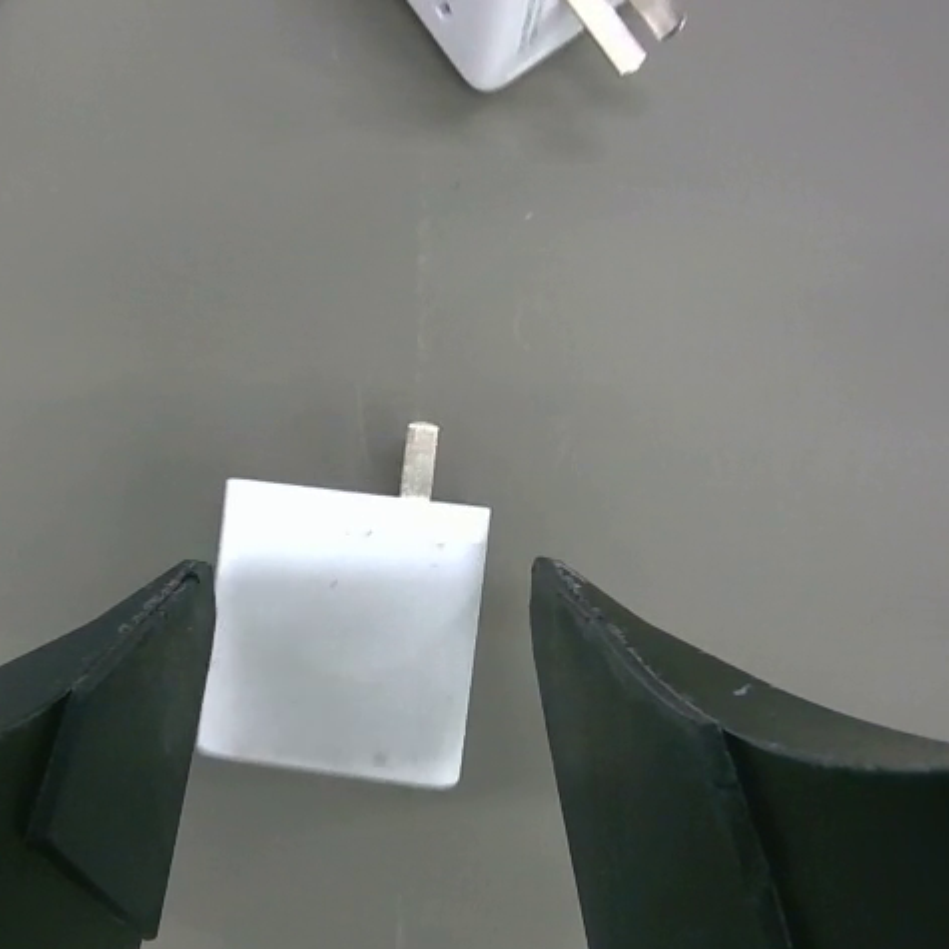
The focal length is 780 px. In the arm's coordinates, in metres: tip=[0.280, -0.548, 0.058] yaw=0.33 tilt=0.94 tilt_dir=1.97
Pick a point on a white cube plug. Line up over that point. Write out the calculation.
White cube plug: pixel (350, 630)
Where the gripper would land: (368, 581)
Offset right in the picture ~ -0.003 m
Offset up in the picture ~ -0.009 m
Picture right, in the arm's axes = (cos(yaw), sin(yaw)) = (cos(0.33), sin(0.33)) = (0.946, 0.324)
Picture up, in the arm's axes = (-sin(yaw), cos(yaw)) = (-0.324, 0.946)
Move = offset right * picture right + offset up * picture up = -0.003 * (0.946, 0.324) + (-0.009) * (-0.324, 0.946) = (0.000, -0.009) m
New position = tip + move = (0.280, -0.548) + (0.000, -0.009) = (0.280, -0.557) m
Distance to move = sqrt(0.000**2 + (-0.009)**2) = 0.009 m
Already lined up (within 0.02 m)? 0.009 < 0.02, so yes
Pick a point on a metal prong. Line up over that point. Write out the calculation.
Metal prong: pixel (420, 460)
Where the gripper would land: (368, 581)
Offset right in the picture ~ 0.009 m
Offset up in the picture ~ 0.024 m
Picture right, in the arm's axes = (cos(yaw), sin(yaw)) = (cos(0.33), sin(0.33)) = (0.946, 0.324)
Picture up, in the arm's axes = (-sin(yaw), cos(yaw)) = (-0.324, 0.946)
Move = offset right * picture right + offset up * picture up = 0.009 * (0.946, 0.324) + 0.024 * (-0.324, 0.946) = (0.001, 0.026) m
New position = tip + move = (0.280, -0.548) + (0.001, 0.026) = (0.281, -0.522) m
Distance to move = sqrt(0.001**2 + 0.026**2) = 0.026 m
Already lined up (within 0.02 m)? 0.026 >= 0.02, so no
